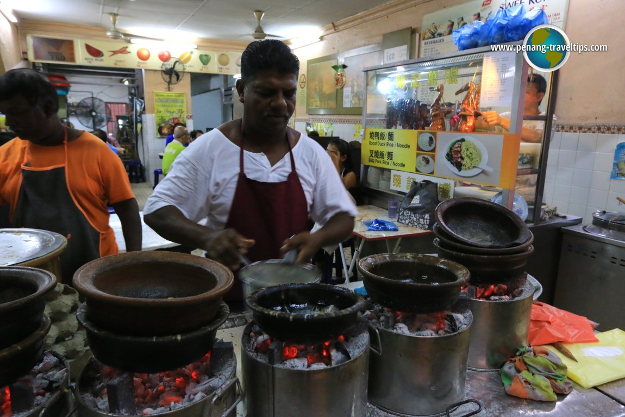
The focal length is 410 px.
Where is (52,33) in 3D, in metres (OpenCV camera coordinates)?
(-5.31, -3.58, 8.43)

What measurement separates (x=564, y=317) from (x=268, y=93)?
1.66 metres

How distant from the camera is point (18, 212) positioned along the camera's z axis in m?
2.00

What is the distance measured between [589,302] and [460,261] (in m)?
2.59

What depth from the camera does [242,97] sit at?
165cm

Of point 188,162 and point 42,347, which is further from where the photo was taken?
point 188,162

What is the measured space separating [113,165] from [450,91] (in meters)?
2.94

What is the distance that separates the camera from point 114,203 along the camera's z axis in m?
2.17

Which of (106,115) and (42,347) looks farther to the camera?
(106,115)

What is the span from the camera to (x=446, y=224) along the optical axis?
1.89 m

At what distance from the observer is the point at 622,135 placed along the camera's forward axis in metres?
3.54

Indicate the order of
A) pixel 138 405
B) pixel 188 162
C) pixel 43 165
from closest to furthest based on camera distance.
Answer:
pixel 138 405 → pixel 188 162 → pixel 43 165

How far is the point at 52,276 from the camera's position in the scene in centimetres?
100

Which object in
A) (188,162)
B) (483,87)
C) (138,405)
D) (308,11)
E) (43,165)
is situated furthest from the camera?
(308,11)

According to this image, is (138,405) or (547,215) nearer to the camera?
(138,405)

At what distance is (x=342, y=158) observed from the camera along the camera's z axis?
4.92 m

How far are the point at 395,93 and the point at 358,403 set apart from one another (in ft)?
12.6

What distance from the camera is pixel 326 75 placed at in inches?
307

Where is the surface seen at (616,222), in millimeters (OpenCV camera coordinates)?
(2424, 113, 3291)

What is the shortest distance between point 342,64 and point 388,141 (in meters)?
3.38

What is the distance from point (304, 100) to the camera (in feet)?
28.5

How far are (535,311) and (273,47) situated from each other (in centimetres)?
162

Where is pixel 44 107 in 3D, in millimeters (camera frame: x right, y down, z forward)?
(-1251, -473, 1927)
